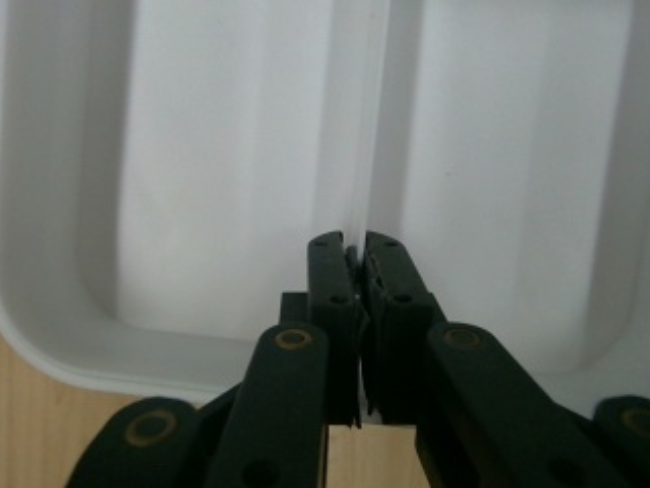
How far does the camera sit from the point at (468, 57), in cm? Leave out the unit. 18.3
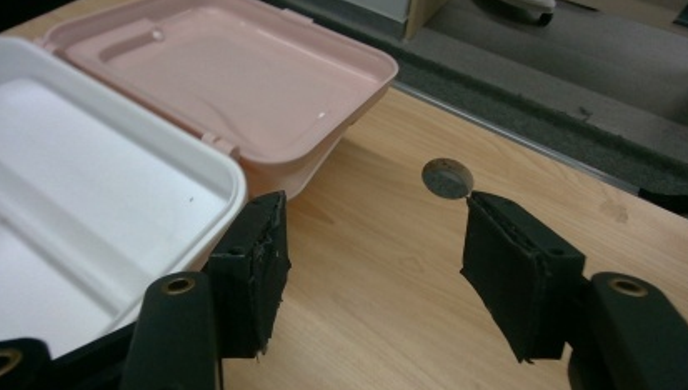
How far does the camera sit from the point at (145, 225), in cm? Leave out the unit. 18.6
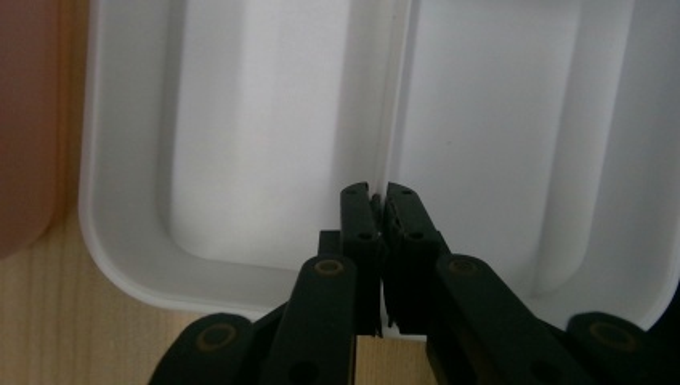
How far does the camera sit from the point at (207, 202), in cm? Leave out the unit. 11.1
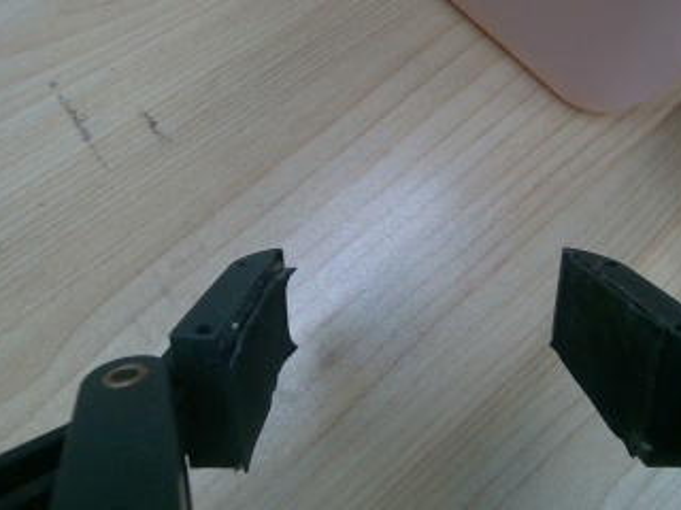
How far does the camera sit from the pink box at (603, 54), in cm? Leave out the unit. 13.0
